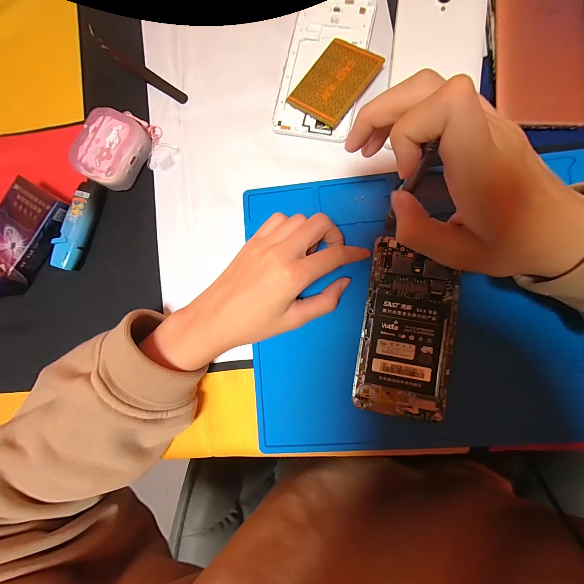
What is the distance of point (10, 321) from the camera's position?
25.1 centimetres

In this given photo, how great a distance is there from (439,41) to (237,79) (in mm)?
184

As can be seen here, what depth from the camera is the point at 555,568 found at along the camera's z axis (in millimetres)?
196

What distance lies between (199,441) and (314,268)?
17.9 centimetres

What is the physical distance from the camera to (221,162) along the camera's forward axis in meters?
0.238

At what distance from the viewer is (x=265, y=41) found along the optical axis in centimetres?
24.4

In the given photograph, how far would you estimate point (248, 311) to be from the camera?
182 mm

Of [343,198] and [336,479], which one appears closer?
[343,198]

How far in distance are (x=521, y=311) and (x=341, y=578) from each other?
0.251 meters

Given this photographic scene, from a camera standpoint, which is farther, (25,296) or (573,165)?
(25,296)

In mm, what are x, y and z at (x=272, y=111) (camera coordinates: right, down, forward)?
(-18, -167, 235)

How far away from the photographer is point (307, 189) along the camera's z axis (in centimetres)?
22.8

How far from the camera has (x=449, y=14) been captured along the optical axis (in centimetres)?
22.3

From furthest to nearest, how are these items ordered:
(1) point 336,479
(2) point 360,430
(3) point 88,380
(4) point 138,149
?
(1) point 336,479
(4) point 138,149
(2) point 360,430
(3) point 88,380

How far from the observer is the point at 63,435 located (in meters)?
0.176

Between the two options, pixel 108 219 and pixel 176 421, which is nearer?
pixel 176 421

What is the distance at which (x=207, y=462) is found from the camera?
0.389 m

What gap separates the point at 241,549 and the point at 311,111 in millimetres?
360

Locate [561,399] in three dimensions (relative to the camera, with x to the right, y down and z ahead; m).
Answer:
(0.211, 0.084, 0.199)

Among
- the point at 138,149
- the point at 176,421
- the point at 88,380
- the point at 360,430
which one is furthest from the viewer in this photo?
the point at 138,149

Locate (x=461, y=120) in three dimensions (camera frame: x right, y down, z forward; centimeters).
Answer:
(6.4, -6.5, 9.5)

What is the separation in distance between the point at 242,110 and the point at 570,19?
289 millimetres

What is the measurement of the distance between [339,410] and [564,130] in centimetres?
29.9
